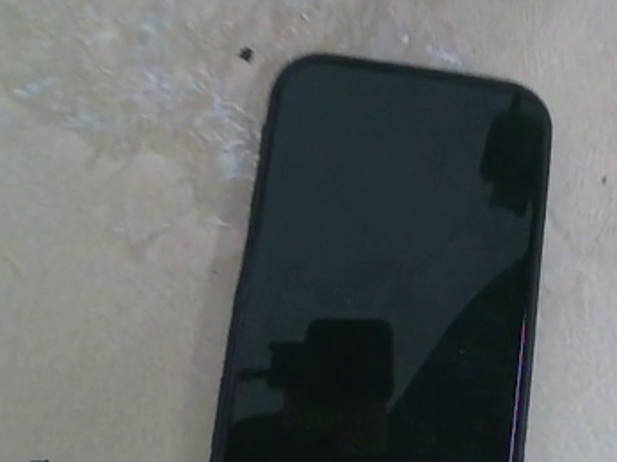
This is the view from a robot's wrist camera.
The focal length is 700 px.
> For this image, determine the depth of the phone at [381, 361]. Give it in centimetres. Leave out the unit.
17.1
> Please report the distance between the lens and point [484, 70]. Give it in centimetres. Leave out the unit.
18.8
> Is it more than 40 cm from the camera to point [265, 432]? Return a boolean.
false
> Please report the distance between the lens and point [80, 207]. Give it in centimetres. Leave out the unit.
18.7
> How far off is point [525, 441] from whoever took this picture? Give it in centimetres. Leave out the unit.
16.8
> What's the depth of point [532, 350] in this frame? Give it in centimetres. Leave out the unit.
17.2
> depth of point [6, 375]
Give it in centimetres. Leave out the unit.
18.1
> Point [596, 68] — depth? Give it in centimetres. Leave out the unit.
18.7
